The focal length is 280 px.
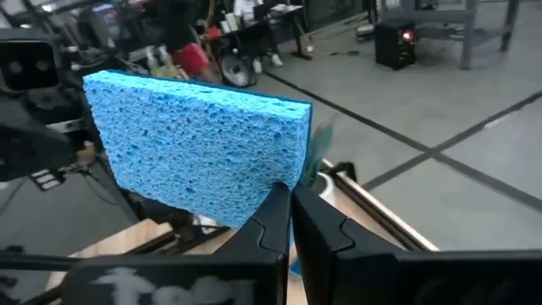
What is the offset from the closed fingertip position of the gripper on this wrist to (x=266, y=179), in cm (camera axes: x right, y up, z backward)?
(-1.2, 0.7, 0.0)

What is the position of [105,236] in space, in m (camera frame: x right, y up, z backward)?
(-1.205, -0.638, -2.003)

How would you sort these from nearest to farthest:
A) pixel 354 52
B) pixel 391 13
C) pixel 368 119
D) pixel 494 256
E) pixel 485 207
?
pixel 494 256, pixel 485 207, pixel 368 119, pixel 391 13, pixel 354 52

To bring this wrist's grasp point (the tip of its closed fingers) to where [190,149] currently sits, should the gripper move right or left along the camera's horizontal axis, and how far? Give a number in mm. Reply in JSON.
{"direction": "left", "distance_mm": 44}

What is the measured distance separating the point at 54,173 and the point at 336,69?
131.36 inches

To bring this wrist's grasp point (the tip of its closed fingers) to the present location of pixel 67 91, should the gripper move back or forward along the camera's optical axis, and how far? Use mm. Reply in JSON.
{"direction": "forward", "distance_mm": 149}

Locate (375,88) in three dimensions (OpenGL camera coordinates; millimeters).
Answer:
(1149, 665, -2975)

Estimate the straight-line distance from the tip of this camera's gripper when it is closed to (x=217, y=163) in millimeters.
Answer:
36

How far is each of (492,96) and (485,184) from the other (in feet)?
3.70

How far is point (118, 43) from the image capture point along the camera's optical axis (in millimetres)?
2737

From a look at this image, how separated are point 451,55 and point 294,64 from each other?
2158mm

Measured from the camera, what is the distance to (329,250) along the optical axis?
62mm

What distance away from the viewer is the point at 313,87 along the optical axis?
3.46m

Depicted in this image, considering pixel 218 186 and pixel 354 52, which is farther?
pixel 354 52

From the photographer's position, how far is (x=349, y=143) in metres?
2.29

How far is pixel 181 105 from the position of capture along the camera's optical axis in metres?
0.11

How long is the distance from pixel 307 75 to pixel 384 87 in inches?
47.99

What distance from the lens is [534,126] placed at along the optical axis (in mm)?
1850

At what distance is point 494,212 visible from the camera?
55.94 inches

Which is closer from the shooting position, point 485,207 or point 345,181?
point 345,181

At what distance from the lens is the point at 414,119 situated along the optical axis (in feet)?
7.56

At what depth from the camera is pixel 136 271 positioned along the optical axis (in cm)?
3.3

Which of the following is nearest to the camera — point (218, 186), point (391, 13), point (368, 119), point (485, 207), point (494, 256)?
point (494, 256)

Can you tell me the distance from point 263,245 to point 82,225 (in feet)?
8.80

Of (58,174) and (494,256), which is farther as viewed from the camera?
(58,174)

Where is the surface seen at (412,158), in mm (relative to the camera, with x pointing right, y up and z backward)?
(1000, -63, -1923)

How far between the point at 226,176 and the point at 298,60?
4739 mm
